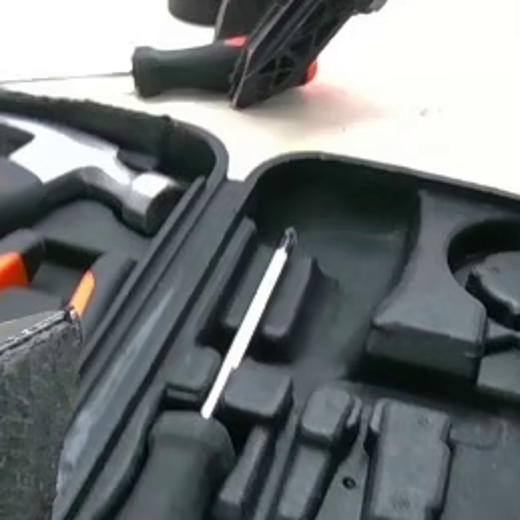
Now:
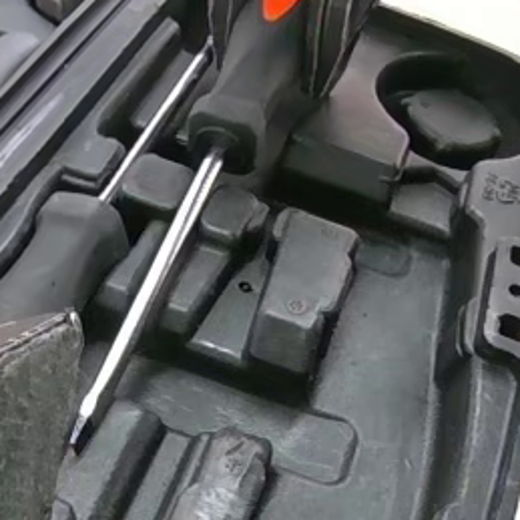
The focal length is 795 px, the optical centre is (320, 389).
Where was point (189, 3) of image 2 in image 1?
[261, 200]
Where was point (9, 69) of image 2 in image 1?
[110, 291]
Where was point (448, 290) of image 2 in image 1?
out of view
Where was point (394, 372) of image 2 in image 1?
out of view
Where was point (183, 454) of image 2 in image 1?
out of view
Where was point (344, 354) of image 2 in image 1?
out of view
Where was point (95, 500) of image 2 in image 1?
out of view
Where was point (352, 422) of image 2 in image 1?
out of view
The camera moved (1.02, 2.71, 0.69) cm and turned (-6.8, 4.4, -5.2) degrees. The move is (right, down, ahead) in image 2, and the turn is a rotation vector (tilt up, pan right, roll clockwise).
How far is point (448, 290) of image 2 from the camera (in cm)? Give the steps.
In image 1: out of view, so can't triangulate
Depth by eye ≈ 23.7 cm
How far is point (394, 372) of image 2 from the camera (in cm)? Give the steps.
In image 1: out of view, so can't triangulate
Depth by eye ≈ 21.7 cm
